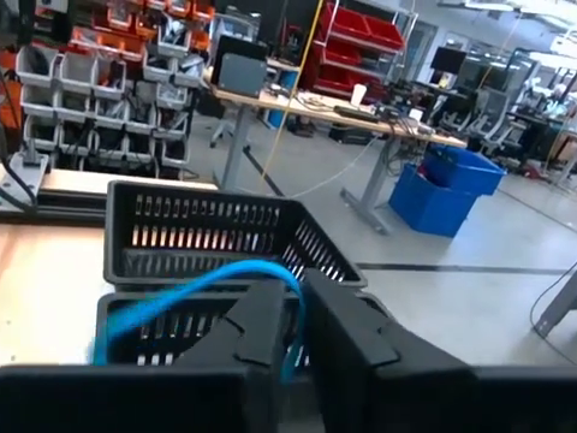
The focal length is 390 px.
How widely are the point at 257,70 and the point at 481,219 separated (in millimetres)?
2808

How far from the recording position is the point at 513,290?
8.885ft

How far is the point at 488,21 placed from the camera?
16.732ft

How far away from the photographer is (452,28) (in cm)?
508.1

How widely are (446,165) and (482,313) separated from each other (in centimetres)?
111.3

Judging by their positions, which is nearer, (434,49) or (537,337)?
(537,337)

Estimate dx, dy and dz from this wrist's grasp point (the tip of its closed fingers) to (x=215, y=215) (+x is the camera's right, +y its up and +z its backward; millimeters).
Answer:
(-58, 19, -190)

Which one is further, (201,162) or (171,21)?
(201,162)

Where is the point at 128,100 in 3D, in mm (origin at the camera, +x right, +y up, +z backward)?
(-843, 608, -1959)

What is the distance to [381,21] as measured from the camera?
4.560 meters

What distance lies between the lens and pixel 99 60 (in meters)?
1.825

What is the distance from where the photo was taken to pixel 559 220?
174.26 inches

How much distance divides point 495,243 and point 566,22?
357.9 centimetres

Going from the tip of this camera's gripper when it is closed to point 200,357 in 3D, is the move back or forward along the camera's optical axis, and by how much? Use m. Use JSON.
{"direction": "back", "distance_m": 0.051}

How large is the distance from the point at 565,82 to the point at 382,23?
2.652 metres

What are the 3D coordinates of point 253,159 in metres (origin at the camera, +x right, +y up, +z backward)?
(-0.326, 0.508, -3.447)

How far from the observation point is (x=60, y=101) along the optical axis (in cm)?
181.6

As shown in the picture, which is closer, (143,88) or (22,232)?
(22,232)

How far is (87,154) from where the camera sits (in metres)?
1.945

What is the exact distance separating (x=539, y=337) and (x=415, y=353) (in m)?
2.686

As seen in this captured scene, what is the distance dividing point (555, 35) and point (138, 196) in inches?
253.63

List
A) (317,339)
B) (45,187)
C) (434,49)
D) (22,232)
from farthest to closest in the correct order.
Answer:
(434,49) > (45,187) > (22,232) > (317,339)

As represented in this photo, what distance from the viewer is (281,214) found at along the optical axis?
325mm

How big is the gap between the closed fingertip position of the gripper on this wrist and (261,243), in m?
0.219

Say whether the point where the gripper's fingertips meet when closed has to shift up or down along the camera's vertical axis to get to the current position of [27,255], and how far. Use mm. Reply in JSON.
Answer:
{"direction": "down", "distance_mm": 28}

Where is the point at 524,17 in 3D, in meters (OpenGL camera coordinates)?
(2.936, 2.494, -5.125)

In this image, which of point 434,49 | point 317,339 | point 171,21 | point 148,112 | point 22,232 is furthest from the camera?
point 434,49
